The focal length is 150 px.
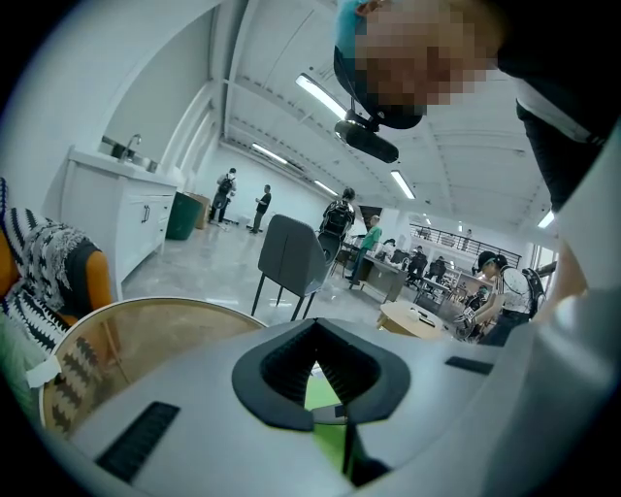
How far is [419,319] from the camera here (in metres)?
1.049

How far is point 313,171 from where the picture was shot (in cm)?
443.9

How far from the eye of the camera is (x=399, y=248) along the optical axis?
4.447 m

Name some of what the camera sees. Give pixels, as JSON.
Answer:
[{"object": "book", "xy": [325, 397]}]

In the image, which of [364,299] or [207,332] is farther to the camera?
[364,299]

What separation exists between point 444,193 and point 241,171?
18.906 feet

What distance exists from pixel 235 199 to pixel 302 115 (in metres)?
3.395

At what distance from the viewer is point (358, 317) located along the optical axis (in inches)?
66.92

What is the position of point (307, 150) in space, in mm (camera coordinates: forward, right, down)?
(3749, -245, -2757)

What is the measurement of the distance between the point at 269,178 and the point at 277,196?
685mm

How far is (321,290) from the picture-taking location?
2.156 m

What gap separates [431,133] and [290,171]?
412.8 centimetres

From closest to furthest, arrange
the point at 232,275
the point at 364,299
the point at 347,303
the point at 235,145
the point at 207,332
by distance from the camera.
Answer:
1. the point at 207,332
2. the point at 232,275
3. the point at 347,303
4. the point at 364,299
5. the point at 235,145

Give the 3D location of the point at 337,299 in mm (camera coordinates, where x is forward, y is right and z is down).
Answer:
(2053, 314, 767)

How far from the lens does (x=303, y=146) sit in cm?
355.2

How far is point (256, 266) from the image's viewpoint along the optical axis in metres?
2.105

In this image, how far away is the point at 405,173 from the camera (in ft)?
9.716

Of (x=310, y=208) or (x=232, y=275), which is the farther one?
(x=310, y=208)
